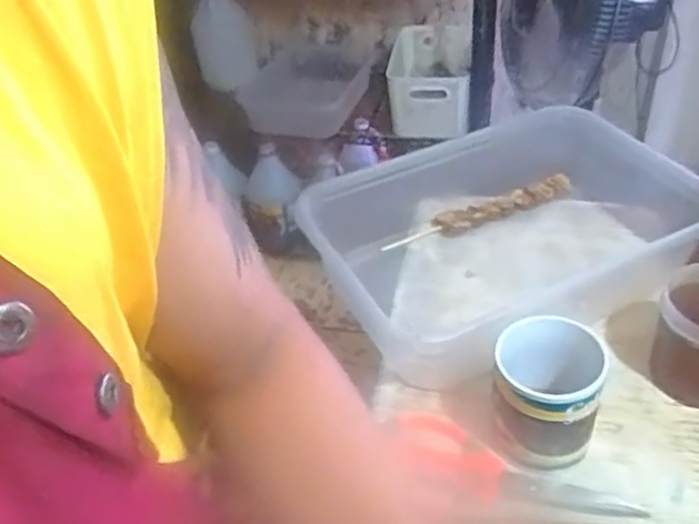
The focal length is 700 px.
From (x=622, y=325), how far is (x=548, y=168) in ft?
0.917

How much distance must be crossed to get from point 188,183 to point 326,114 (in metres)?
1.551

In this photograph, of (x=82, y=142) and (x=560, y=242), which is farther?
(x=560, y=242)

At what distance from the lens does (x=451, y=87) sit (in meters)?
1.567

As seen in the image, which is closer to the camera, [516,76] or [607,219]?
[607,219]

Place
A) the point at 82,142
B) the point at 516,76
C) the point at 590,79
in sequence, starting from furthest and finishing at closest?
the point at 516,76 > the point at 590,79 > the point at 82,142

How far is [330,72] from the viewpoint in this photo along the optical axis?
208.3cm

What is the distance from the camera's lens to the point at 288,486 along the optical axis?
14.23 inches

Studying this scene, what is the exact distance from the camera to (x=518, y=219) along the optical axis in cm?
78.4

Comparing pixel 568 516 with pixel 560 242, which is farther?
pixel 560 242

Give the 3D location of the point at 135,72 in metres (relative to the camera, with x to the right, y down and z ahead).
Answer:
(-0.070, -0.062, 0.231)

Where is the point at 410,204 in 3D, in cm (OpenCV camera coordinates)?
(7.0, -6.5, 79.8)

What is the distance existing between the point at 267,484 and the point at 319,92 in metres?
1.567

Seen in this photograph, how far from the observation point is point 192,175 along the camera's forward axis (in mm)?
278

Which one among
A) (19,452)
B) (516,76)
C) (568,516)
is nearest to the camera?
(19,452)

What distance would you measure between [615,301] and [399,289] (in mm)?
208

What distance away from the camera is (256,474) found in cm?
36.3

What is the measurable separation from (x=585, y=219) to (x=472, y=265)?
0.516 ft

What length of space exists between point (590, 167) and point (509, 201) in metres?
0.108

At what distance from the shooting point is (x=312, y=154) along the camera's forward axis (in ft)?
6.050

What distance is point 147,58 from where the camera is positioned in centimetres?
23.2

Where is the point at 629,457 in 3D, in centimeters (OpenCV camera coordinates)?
(22.0, 15.4, 54.5)

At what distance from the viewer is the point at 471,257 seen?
29.05 inches
